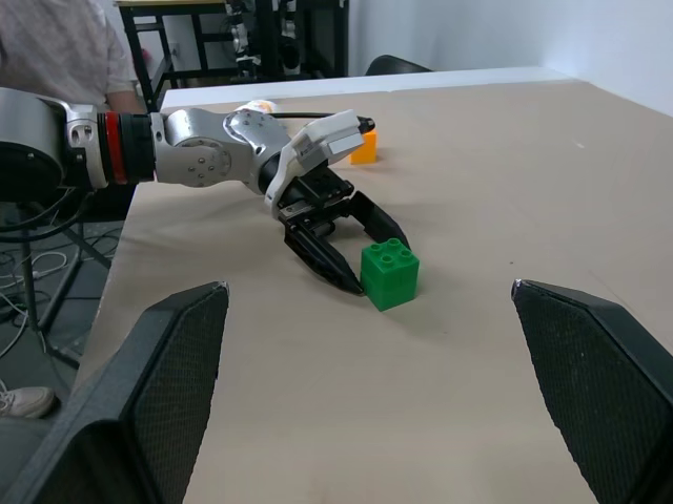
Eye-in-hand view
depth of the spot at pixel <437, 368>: 25.8 cm
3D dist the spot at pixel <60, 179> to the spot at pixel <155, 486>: 30.9 cm
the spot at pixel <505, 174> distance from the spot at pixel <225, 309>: 45.1 cm
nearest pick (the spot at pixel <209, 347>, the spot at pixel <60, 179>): the spot at pixel <209, 347>
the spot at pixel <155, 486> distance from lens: 6.2 cm
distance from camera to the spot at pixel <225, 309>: 9.9 cm
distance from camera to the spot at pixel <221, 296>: 9.5 cm
